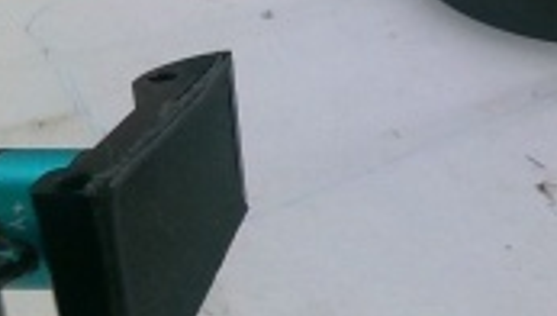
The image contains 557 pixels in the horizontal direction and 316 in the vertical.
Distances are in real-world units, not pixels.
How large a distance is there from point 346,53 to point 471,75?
5.5 centimetres

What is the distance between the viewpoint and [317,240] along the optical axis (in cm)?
21.9

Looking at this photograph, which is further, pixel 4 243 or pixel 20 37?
pixel 20 37

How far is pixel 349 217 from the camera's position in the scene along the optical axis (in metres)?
0.23

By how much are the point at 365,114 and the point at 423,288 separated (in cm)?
8.4

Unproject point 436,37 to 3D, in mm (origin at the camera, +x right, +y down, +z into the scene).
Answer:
(71, -55, 308)

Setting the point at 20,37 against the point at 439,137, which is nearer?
the point at 439,137

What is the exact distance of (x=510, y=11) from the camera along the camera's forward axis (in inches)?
11.90

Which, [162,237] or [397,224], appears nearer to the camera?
[162,237]

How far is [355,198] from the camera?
0.23m

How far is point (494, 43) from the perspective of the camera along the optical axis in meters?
0.30

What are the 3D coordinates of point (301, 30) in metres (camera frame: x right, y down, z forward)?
(0.011, -0.057, 0.316)

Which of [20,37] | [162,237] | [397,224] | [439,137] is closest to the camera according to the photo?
[162,237]

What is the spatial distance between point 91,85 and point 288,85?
0.07 m

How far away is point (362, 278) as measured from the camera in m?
0.21

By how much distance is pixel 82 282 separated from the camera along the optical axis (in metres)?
0.07

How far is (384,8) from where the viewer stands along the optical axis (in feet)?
1.08

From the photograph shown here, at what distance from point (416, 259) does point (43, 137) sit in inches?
5.38

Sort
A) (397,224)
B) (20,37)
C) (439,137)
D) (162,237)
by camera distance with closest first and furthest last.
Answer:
(162,237)
(397,224)
(439,137)
(20,37)

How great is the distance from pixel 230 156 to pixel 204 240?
0.042 feet

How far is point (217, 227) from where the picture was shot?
9.5cm

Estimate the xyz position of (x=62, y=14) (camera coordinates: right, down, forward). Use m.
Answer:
(-0.092, -0.064, 0.329)

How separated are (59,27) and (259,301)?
0.17 m
